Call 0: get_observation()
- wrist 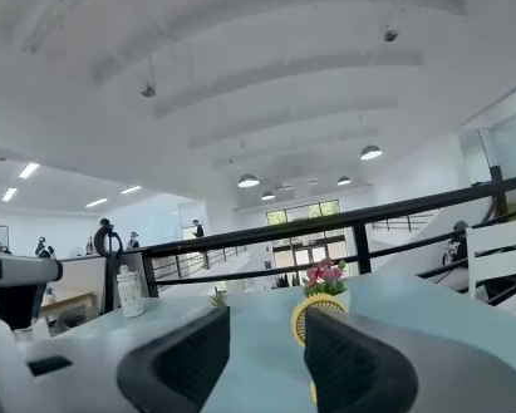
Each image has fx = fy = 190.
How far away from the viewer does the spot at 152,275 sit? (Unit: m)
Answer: Approx. 1.03 meters
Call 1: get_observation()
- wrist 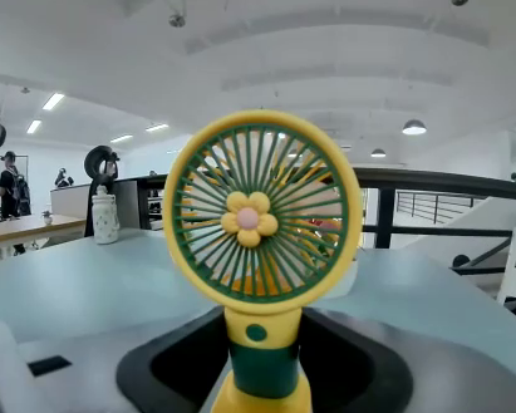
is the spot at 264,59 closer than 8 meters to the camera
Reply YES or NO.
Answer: YES
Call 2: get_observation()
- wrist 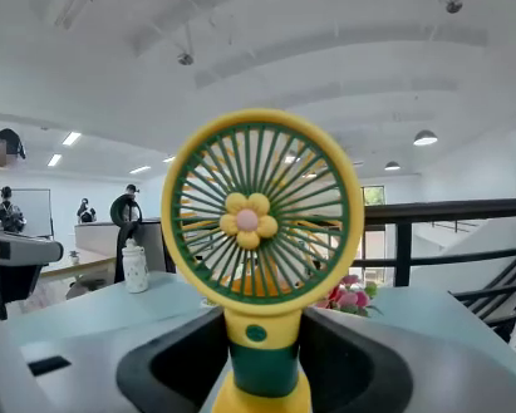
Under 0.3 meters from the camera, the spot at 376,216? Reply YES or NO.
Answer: NO
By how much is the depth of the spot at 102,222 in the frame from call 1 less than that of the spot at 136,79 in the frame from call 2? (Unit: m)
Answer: 2.02 meters
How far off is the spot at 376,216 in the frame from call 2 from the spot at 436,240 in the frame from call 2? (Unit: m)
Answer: Approx. 5.63 meters
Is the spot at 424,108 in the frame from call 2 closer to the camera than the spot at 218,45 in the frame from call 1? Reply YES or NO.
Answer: NO
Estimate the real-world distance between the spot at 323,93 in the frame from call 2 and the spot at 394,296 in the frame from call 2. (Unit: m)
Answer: Approx. 4.40 meters
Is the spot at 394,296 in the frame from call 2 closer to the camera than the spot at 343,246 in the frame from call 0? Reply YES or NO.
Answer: YES
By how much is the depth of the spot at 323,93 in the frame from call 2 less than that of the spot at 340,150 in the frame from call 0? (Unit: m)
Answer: 2.02 meters
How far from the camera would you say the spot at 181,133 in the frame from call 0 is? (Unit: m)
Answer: Approx. 4.10 meters
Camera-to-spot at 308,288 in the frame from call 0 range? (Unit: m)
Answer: Approx. 0.41 meters
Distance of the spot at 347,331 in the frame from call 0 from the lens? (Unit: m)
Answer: Approx. 0.07 meters
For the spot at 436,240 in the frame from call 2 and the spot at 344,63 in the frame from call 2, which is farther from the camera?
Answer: The spot at 436,240 in the frame from call 2
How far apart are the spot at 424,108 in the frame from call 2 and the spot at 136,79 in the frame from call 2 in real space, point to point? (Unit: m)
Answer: Approx. 6.35 meters
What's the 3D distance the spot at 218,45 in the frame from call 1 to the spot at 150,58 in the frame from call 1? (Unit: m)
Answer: Approx. 1.21 meters
